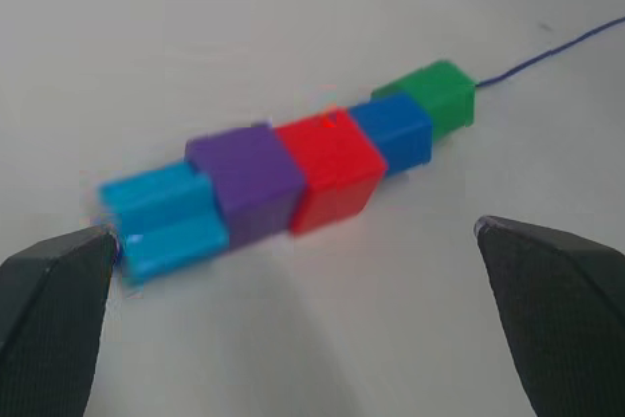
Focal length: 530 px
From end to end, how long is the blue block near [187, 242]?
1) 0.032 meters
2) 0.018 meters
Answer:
1
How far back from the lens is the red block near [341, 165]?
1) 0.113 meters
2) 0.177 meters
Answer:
2
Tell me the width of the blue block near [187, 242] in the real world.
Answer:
0.013 meters
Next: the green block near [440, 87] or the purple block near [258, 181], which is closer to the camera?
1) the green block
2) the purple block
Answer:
2
